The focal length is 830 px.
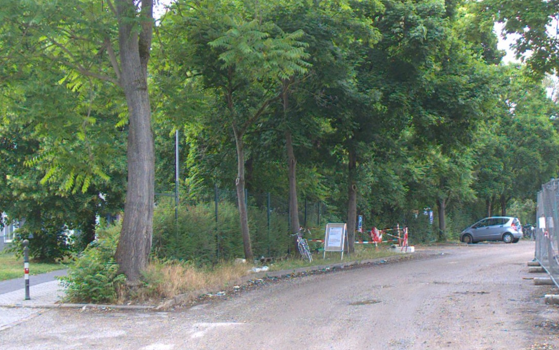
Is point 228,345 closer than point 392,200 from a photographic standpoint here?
Yes

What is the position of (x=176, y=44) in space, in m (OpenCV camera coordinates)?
(-2.15, -2.58, 17.46)

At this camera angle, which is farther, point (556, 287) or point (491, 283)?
point (491, 283)

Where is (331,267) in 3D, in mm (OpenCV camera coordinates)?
(1501, 2529, 23507)

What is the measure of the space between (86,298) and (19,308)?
1194 millimetres

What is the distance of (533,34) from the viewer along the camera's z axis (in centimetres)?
1791

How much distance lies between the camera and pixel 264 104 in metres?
25.4

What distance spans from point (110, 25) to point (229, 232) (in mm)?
8085

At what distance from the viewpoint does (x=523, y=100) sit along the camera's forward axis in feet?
214

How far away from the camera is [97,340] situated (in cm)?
1056

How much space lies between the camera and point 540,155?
65.5m

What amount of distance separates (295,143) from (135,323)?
1208 centimetres

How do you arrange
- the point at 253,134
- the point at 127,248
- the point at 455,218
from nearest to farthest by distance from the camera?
the point at 127,248 → the point at 253,134 → the point at 455,218

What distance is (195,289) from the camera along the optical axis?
599 inches

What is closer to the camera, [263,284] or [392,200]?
[263,284]

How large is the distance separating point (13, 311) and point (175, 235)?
14.3 feet

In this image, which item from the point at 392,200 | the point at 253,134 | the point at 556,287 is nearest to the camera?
the point at 556,287

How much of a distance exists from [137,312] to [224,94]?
28.0 feet

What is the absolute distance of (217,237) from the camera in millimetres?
20337

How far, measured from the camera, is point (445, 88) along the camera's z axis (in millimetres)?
27612

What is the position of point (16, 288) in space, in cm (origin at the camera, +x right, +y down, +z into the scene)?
(-569, 234, 1793)

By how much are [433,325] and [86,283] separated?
19.8 feet

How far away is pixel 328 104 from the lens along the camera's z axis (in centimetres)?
2441
